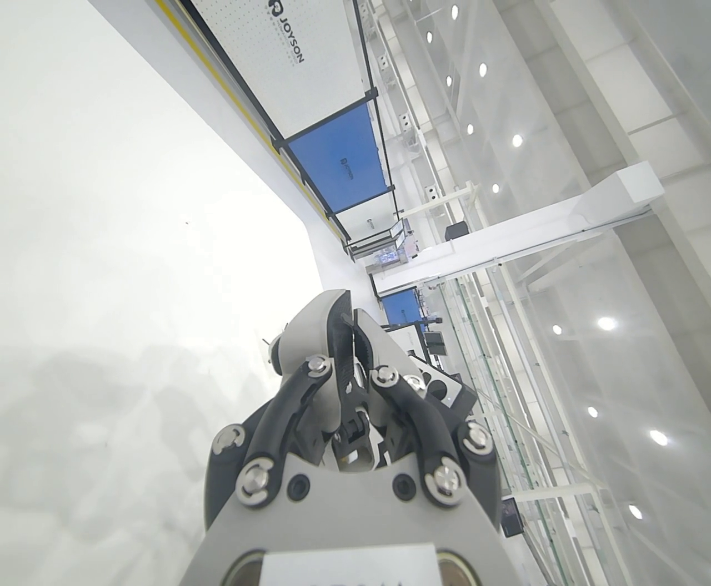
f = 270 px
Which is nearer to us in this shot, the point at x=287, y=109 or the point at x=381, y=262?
the point at x=287, y=109
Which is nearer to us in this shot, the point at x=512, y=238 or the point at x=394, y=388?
the point at x=394, y=388
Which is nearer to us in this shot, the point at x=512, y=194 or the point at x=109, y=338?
the point at x=109, y=338
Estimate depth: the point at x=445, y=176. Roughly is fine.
16 ft
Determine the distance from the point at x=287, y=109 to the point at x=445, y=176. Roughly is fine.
13 ft
